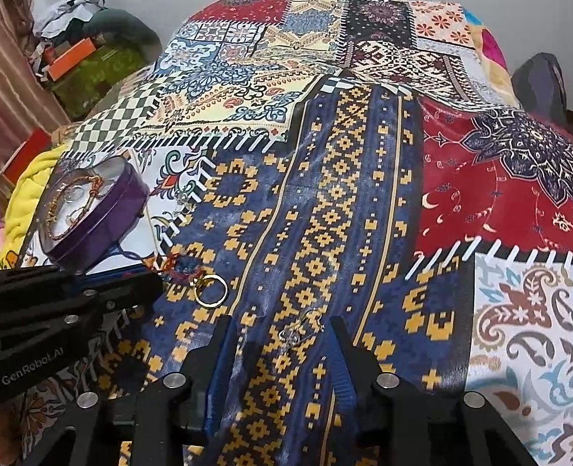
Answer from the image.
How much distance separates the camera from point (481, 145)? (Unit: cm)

16.0 centimeters.

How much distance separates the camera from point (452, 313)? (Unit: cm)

9.1 centimeters.

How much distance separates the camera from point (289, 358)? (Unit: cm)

13.1 centimeters.

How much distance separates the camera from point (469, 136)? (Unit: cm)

17.1 centimeters.

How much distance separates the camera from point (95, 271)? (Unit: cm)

18.3 centimeters.

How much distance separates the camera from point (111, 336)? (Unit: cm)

14.7 centimeters.

